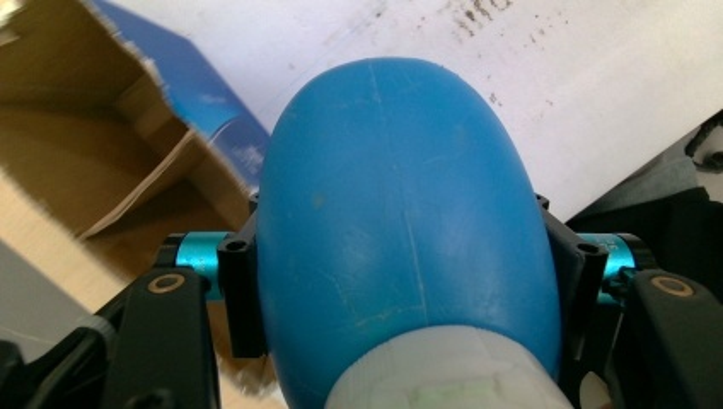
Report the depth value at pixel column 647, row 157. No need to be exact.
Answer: roughly 16 in
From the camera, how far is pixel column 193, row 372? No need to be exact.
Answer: roughly 2 in
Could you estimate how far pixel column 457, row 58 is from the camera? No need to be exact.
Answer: roughly 14 in
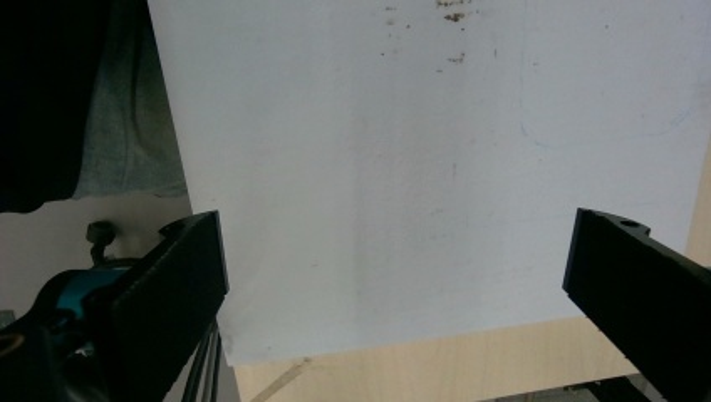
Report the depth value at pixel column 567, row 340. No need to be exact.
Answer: roughly 17 in
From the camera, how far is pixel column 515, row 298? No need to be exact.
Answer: roughly 15 in
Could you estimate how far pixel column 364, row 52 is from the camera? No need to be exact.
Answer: roughly 11 in
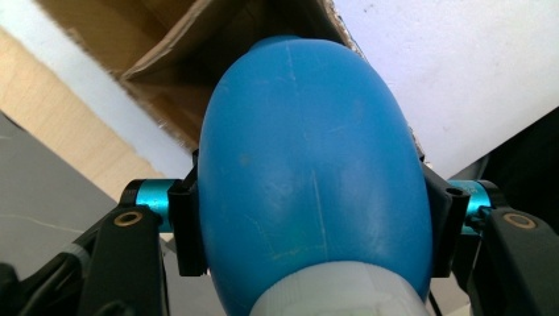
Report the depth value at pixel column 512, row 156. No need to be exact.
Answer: roughly 16 in
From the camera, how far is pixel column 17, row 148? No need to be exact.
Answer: roughly 44 in
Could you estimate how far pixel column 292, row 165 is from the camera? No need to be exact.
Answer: roughly 3 in
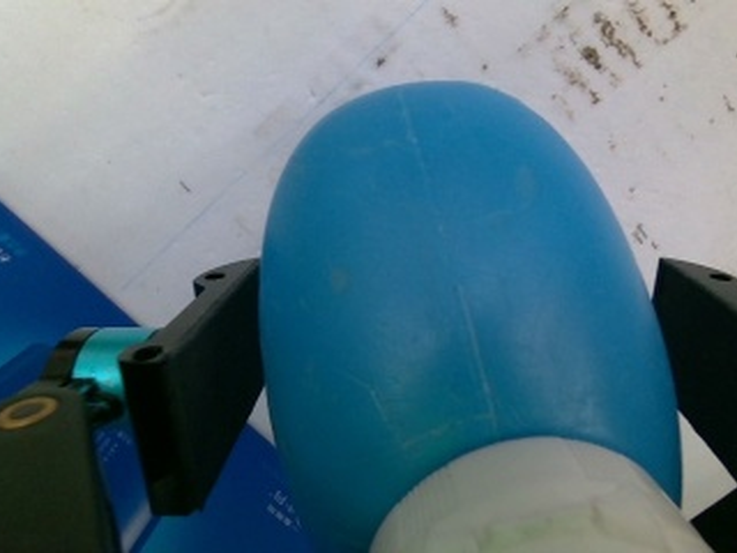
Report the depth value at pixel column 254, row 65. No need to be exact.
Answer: roughly 8 in
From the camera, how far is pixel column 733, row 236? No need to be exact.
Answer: roughly 9 in
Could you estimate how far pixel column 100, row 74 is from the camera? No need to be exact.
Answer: roughly 8 in
